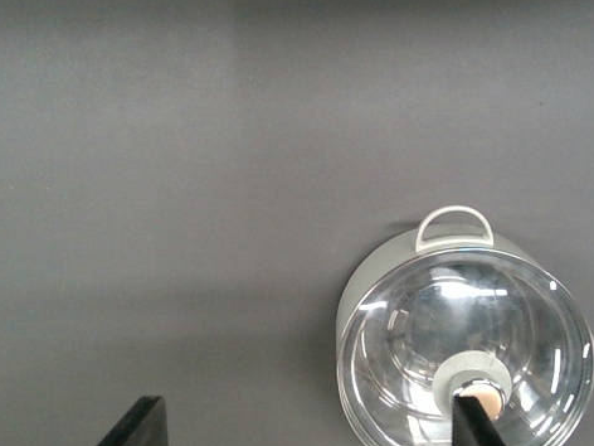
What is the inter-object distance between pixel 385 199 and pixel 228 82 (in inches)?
8.65

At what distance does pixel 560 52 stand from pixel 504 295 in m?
0.270

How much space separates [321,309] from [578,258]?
0.306 m

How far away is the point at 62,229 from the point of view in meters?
0.602

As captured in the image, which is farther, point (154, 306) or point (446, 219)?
point (154, 306)

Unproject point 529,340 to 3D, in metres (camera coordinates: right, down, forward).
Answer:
(0.243, 0.123, 0.487)

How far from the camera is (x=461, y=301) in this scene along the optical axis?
53.4cm

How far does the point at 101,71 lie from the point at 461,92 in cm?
40.3

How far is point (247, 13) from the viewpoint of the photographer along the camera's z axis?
1.779ft

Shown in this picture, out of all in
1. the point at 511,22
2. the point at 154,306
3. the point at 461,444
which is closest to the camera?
the point at 461,444

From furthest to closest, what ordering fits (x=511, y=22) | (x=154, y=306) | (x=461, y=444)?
(x=154, y=306), (x=511, y=22), (x=461, y=444)

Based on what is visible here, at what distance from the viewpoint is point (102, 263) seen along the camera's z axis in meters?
0.602

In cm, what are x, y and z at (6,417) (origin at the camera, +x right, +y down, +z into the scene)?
(-37.6, 25.4, 64.7)

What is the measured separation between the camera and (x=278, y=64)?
54.6 centimetres

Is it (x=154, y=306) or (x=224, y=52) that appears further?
(x=154, y=306)

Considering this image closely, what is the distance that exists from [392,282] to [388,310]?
9.6 cm

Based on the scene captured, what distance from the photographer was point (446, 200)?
1.797 feet

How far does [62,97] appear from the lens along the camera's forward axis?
0.578m

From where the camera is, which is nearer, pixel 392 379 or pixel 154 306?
pixel 392 379

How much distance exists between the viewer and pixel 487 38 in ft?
1.699

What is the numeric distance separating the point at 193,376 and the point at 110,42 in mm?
403

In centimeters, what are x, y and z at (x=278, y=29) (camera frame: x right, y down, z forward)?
(-1.9, -21.0, 54.1)

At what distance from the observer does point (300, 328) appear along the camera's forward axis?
588 mm
